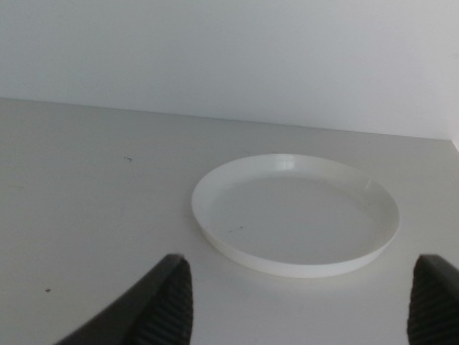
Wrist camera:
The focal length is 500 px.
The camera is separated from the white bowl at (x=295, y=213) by 18.1 in.
